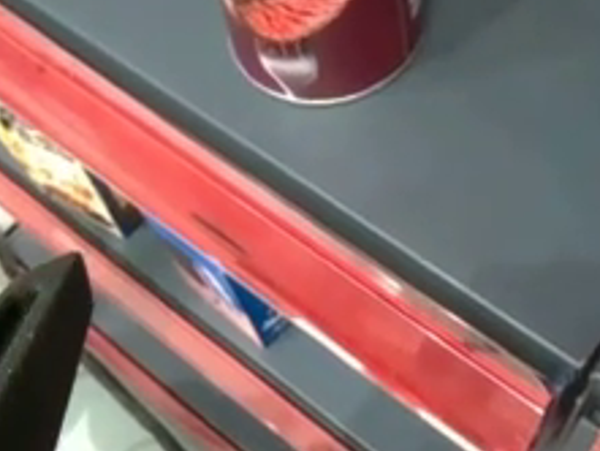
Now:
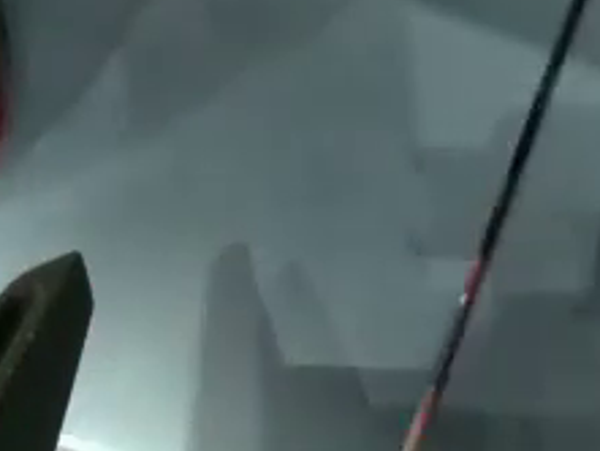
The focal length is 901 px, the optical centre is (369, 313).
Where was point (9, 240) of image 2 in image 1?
[392, 117]
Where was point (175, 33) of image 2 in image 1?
[532, 19]
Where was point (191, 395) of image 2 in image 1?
[488, 233]
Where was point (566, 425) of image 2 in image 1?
out of view
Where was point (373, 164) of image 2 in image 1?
out of view
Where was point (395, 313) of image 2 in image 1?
out of view
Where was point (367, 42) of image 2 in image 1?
out of view
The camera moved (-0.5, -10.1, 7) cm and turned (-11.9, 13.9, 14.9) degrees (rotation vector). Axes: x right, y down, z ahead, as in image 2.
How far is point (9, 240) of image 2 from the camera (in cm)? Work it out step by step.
Match in image 1: (392, 117)
Lens distortion: small
Corrected for the turn = (392, 117) rotated by (11.9, -13.9, -14.9) degrees = (82, -69)
Parallax in y = -69 - 240 = -309 px
Pixels from centre = -69 - 313 = -382 px
Depth = (focal length * move down - pixels from centre * move ahead) / parallax = (901 * (-10.1) - (-382) * 7) / (-309) = (-9100.1 - (-2674)) / (-309) = -6426.1 / (-309) = 20.8 cm
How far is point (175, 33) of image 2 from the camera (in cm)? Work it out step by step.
Match in image 1: (532, 19)
Lens distortion: small
Corrected for the turn = (532, 19) rotated by (11.9, -13.9, -14.9) degrees = (204, -210)
Parallax in y = -210 - 33 = -243 px
Pixels from centre = -210 - 313 = -523 px
Depth = (focal length * move down - pixels from centre * move ahead) / parallax = (901 * (-10.1) - (-523) * 7) / (-243) = (-9100.1 - (-3661)) / (-243) = -5439.1 / (-243) = 22.4 cm
